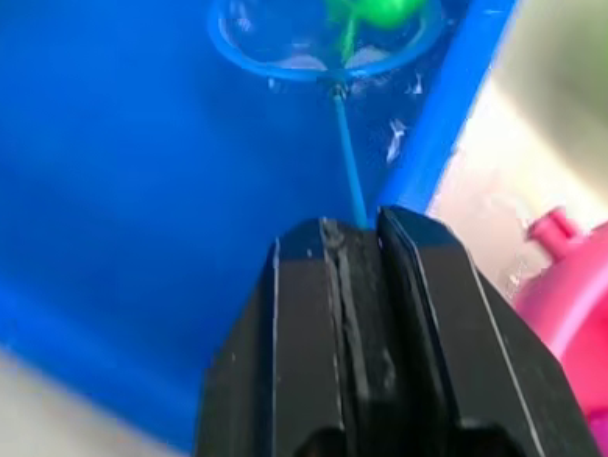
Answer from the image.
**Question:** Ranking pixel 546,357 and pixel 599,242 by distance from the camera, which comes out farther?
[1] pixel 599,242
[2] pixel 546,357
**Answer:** 1

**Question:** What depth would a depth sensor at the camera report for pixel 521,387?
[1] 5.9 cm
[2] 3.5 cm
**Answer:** 1

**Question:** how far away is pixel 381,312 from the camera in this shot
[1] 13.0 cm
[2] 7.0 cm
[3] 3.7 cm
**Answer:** 2

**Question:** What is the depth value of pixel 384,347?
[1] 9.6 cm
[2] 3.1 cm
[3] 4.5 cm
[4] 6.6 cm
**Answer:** 4

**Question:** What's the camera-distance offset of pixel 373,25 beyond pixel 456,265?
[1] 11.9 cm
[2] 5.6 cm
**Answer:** 1

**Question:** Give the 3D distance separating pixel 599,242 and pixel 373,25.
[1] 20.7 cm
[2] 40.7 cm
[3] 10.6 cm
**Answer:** 3

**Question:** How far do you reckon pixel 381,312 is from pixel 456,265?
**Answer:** 1.0 cm

